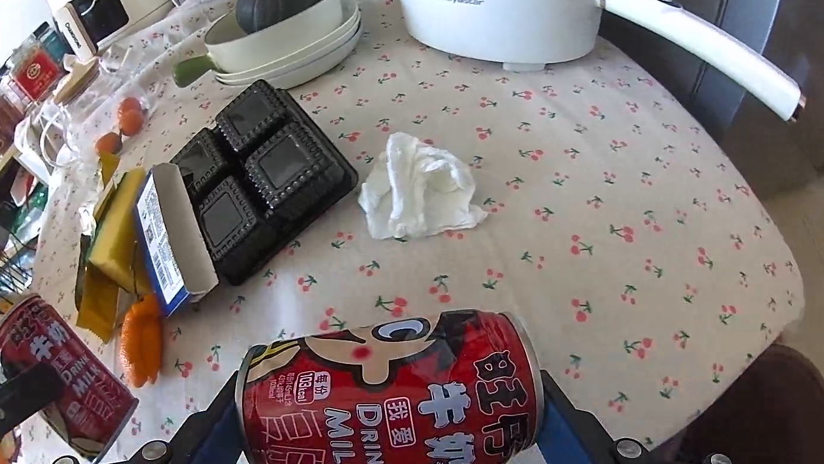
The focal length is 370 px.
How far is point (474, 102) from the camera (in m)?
0.275
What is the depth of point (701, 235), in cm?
18.4
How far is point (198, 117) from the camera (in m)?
0.346
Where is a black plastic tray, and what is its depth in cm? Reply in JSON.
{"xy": [266, 168], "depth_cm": 20.7}
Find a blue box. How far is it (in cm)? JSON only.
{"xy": [171, 232], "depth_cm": 19.2}
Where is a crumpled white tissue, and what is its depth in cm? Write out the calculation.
Location: (420, 190)
Opposite edges: (359, 194), (472, 173)
Span in pixels = √((472 - 359)² + (194 - 173)²) = 115 px
Actual span ≈ 6.9 cm
Depth = focal length × actual span / span in pixels = 370 × 6.9 / 115 = 22.2 cm
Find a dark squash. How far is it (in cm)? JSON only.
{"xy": [280, 1], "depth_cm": 26.2}
